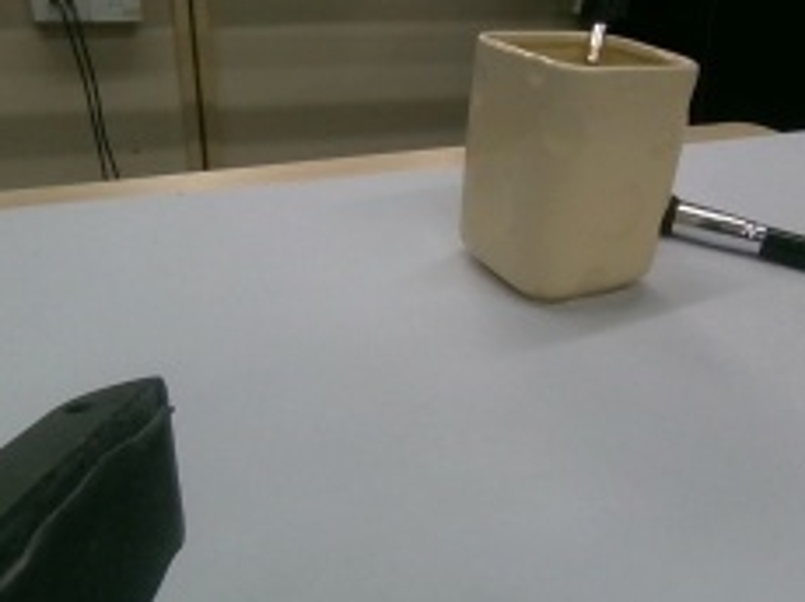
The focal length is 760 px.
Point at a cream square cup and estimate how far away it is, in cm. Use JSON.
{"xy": [579, 124], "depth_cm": 31.0}
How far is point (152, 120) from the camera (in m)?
1.419
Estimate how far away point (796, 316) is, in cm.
37.4
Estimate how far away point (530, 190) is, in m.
0.331
